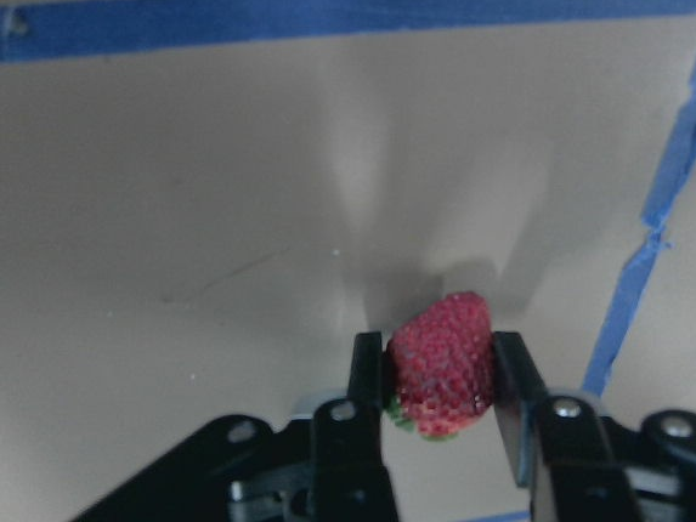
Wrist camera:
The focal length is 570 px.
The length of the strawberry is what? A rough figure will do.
3 centimetres
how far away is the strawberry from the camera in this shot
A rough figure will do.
14 centimetres
